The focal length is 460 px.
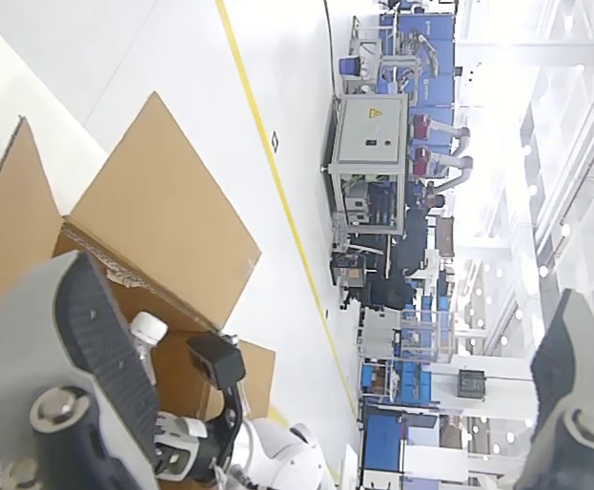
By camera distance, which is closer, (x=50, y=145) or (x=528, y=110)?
(x=50, y=145)

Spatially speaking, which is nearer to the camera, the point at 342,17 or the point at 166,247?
the point at 166,247

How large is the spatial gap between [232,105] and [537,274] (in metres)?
6.193

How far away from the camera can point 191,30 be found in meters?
2.200

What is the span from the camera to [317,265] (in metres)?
4.799

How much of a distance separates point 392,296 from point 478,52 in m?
3.893

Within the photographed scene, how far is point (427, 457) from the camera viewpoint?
6.825 m

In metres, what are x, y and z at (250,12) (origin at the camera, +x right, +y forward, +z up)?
(-0.282, 2.864, 1.411)

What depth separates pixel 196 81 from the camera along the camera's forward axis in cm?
226.7

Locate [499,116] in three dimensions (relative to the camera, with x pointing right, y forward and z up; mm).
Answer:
(3262, 7157, 2086)

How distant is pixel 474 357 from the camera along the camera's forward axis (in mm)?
7197

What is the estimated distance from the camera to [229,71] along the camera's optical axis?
2.613 meters

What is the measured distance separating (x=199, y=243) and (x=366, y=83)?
5.564 metres

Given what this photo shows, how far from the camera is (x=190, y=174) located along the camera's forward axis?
1.457 ft

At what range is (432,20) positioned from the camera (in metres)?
6.333

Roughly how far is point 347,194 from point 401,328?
2.900 meters

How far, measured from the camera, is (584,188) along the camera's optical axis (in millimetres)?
6740

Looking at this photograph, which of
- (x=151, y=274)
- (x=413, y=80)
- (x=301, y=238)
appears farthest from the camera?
(x=413, y=80)

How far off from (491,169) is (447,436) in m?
4.499

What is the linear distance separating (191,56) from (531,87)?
22.128ft

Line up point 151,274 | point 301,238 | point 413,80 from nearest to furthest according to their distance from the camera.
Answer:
point 151,274 < point 301,238 < point 413,80

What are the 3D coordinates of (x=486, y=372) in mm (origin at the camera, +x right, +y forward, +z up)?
(3121, 7148, -2097)
